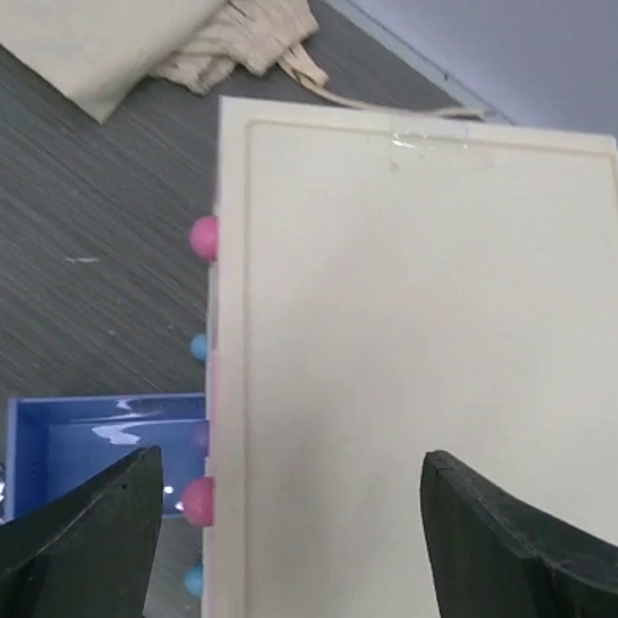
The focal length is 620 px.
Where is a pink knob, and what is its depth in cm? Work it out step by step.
Location: (199, 245)
Opposite edges: (203, 217), (203, 260)
Size in pixels = 260 - 217 = 43 px
Real size ≈ 1.8 cm
Distance from the camera = focal length · real size / size in pixels = 620 · 1.8 / 43 = 26.0 cm
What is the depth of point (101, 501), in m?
0.107
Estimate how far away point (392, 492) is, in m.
0.214
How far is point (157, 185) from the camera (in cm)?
48.6
